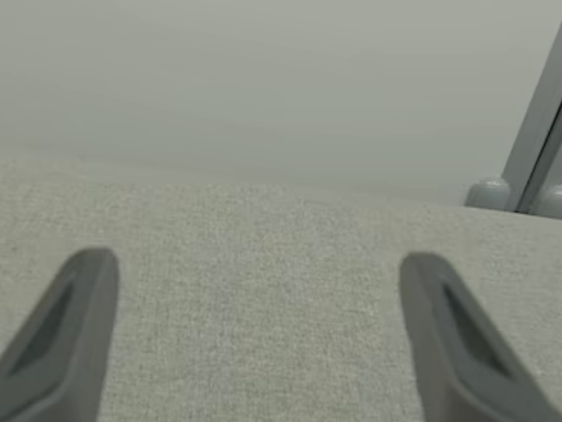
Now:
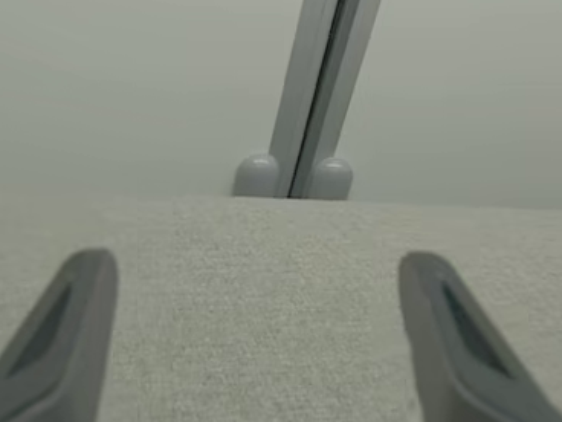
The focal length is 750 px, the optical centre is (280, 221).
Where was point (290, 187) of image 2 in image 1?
[517, 208]
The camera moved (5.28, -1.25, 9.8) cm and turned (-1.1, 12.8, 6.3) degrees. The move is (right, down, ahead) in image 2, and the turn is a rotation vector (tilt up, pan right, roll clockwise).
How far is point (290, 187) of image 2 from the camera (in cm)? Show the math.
Same point in image 1: (517, 208)
Lens distortion: small
Corrected for the turn = (517, 208) rotated by (1.1, -12.8, -6.3) degrees = (339, 179)
Shift in x = 339 - 290 = 49 px
Pixels from centre = 339 - 280 = 59 px
Depth = (focal length × move right - pixels from centre × move ahead) / shift = (750 × 5.28 - 59 × 9.8) / 49 = (3960 - 578.2) / 49 = 3381.8 / 49 = 69.0 cm
